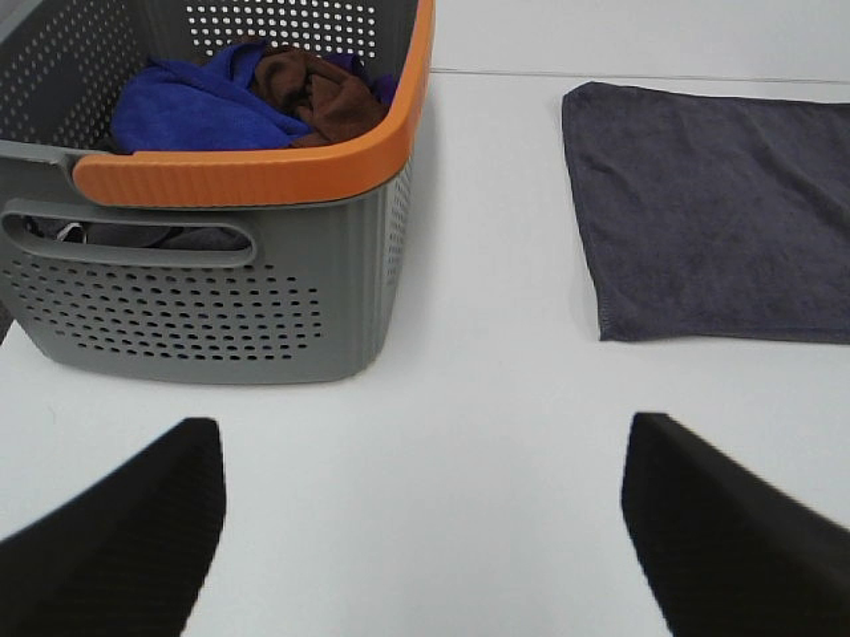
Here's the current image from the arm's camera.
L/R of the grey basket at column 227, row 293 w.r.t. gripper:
left
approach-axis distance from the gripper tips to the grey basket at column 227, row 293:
9.0in
